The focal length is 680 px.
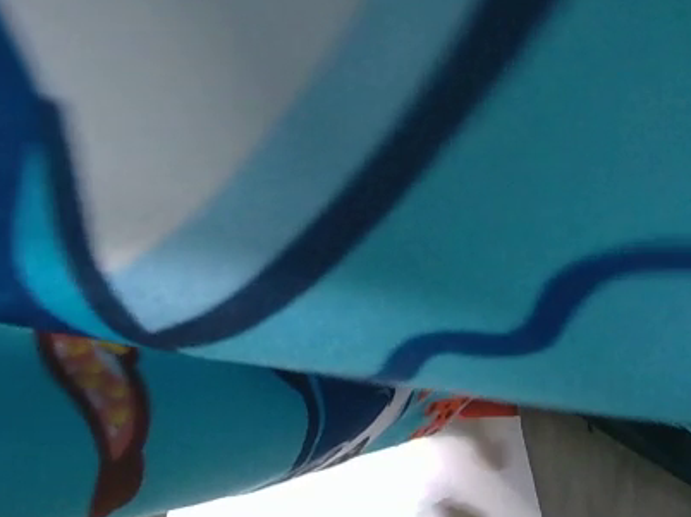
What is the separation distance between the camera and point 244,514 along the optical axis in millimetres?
205

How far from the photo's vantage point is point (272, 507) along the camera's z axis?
0.200 m

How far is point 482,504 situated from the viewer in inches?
6.74

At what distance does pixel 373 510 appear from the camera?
18.5cm

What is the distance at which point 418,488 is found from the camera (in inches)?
7.09

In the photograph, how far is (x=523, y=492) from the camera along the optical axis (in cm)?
16.7

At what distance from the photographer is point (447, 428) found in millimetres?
179

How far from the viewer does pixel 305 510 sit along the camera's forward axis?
0.640 ft
